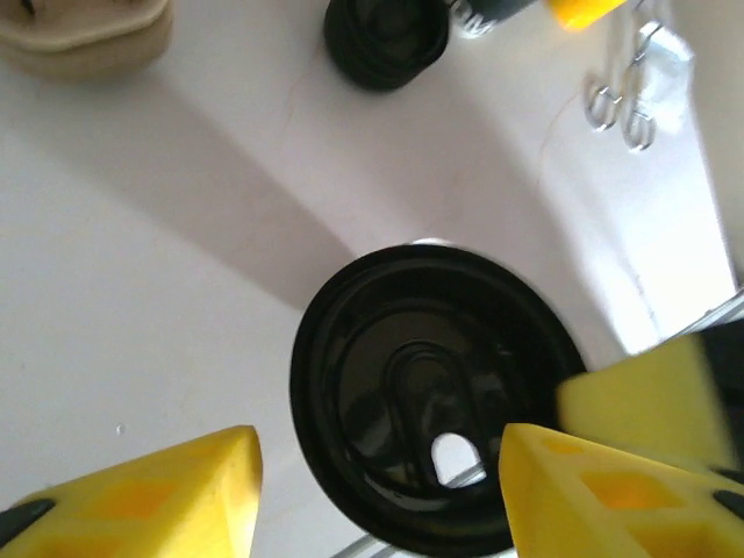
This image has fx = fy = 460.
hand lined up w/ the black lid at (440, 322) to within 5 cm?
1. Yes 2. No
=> 1
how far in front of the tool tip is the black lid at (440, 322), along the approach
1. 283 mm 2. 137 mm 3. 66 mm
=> 3
